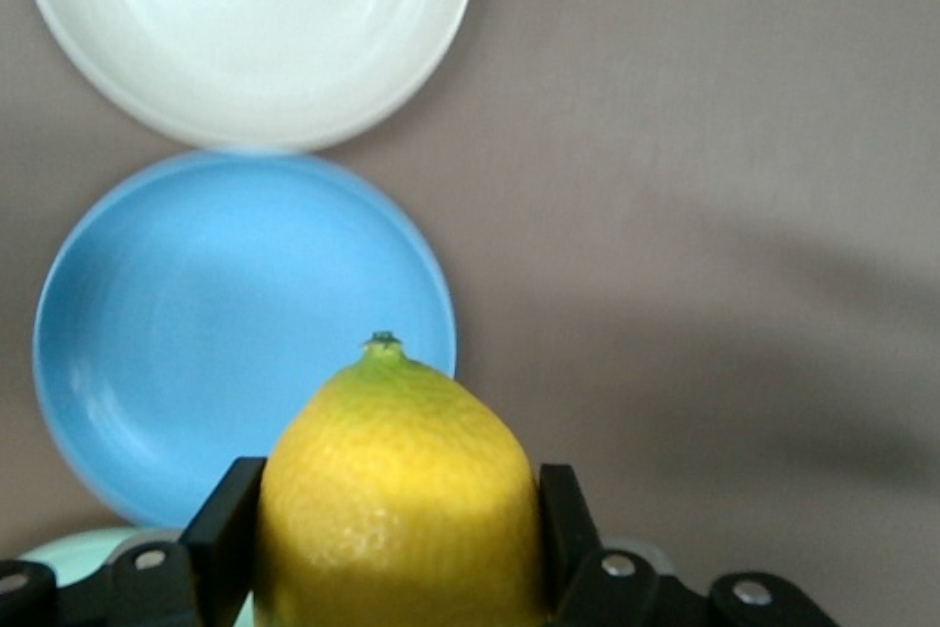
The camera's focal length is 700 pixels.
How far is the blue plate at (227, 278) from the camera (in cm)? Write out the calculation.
Physical span: about 19.3 cm
Edge pixels: (44, 414), (403, 213)
Span in pixels = sqrt((403 - 44)^2 + (414 - 213)^2) = 411 px
Depth = focal length * physical span / span in pixels = 700 * 19.3 / 411 = 32.9 cm
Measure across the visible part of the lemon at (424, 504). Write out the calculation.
Physical span: about 5.5 cm
Edge pixels: (259, 504), (537, 504)
Span in pixels = 537 - 259 = 278 px
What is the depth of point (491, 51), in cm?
34.6
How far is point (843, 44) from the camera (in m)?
0.37
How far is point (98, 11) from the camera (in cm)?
31.1
